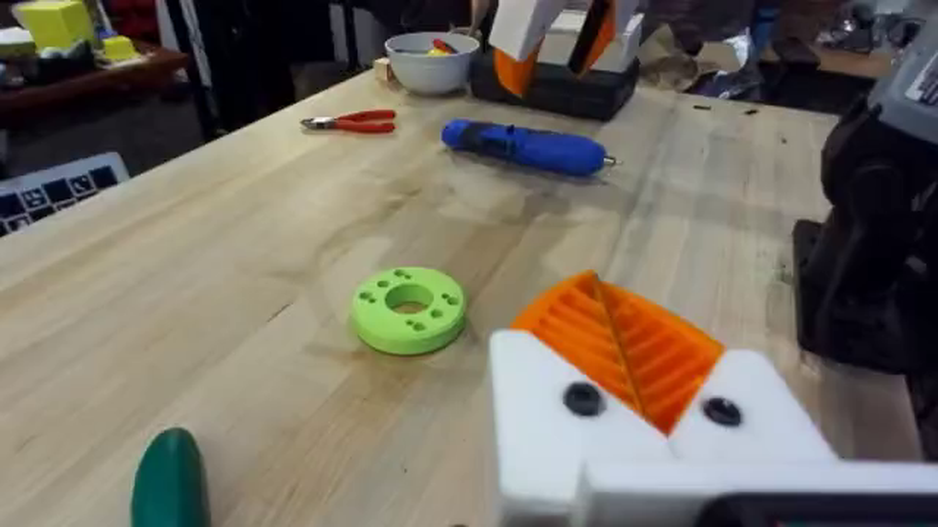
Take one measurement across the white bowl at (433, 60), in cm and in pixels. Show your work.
Real size ~ 12.2 cm
Edge pixels: (390, 63), (468, 63)
Size in pixels = 468 - 390 = 78 px
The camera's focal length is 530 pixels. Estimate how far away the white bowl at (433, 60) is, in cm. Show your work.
Depth = focal length * real size / size in pixels = 530 * 12.2 / 78 = 82.9 cm
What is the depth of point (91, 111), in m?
3.326
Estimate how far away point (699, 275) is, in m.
0.481
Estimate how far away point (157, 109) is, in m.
3.366
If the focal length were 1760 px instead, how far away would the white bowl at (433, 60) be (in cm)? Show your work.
Depth = focal length * real size / size in pixels = 1760 * 12.2 / 78 = 275.3 cm
